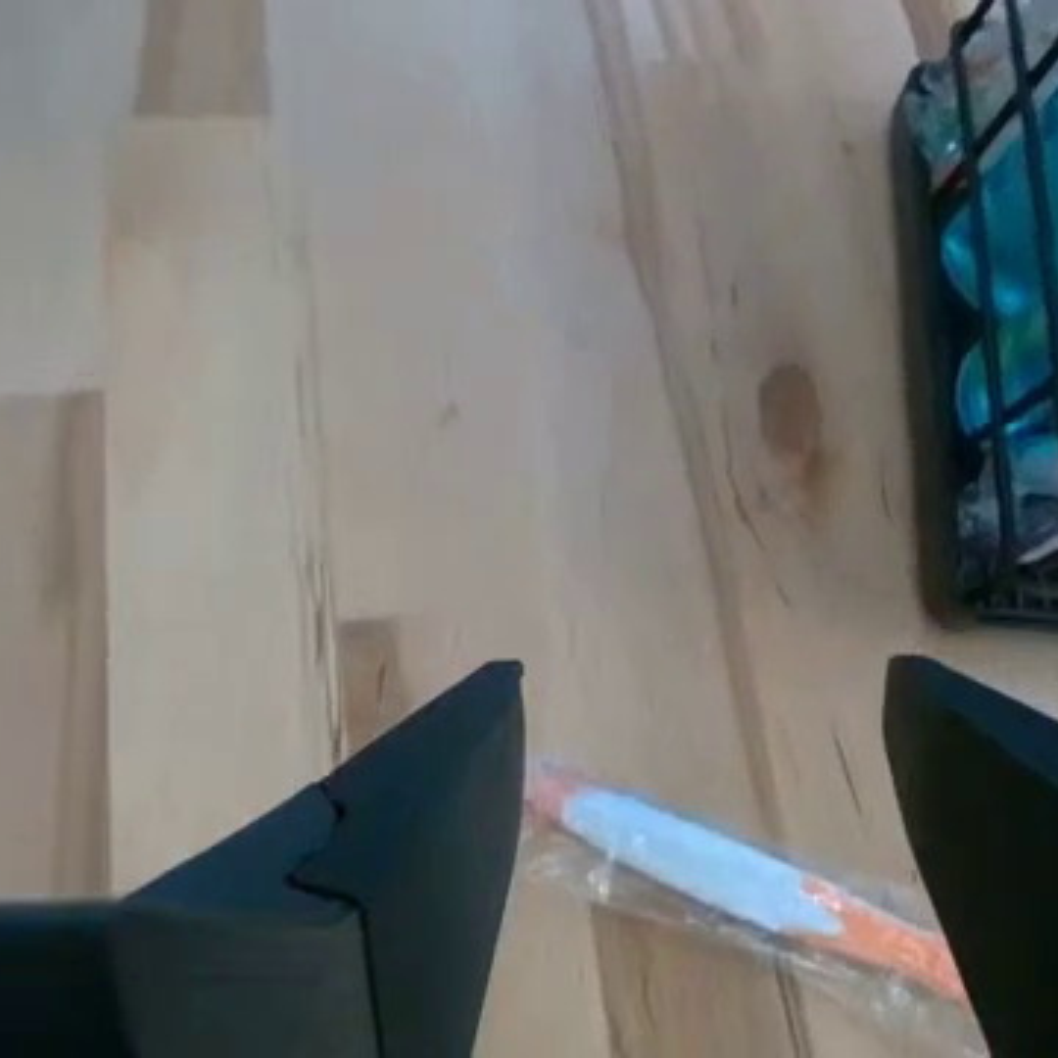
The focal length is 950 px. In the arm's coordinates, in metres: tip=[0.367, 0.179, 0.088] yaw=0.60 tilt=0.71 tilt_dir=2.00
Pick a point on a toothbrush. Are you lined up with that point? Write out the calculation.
Toothbrush: at (745, 883)
Spot straight below the gripper: (615, 765)
Error right in the image: about 0.027 m
Error up in the image: about -0.023 m
Image right, in the arm's axes = (cos(yaw), sin(yaw)) = (cos(0.60), sin(0.60)) = (0.825, 0.565)
Image up, in the arm's axes = (-sin(yaw), cos(yaw)) = (-0.565, 0.825)
Move = error right * image right + error up * image up = 0.027 * (0.825, 0.565) + (-0.023) * (-0.565, 0.825) = (0.035, -0.004) m
New position = tip + move = (0.367, 0.179) + (0.035, -0.004) = (0.402, 0.175) m
Distance to move = sqrt(0.035^2 + (-0.004)^2) = 0.035 m
Lined up (within 0.02 m)? 0.035 >= 0.02, so no
